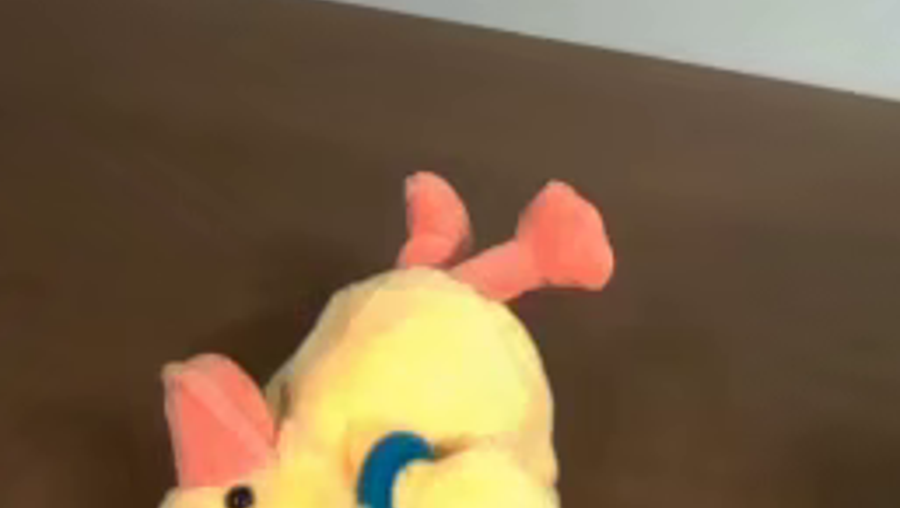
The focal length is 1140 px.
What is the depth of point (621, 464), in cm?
34.6
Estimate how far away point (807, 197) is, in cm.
51.0
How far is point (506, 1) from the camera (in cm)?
61.8
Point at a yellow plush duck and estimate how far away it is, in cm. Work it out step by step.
Pixel: (351, 464)
Edge pixels: (166, 406), (555, 449)
Apparent size = sqrt((555 - 166)^2 + (449 - 406)^2) = 391 px
True size: about 9.8 cm
Distance = focal length * true size / apparent size = 1140 * 9.8 / 391 = 28.6 cm
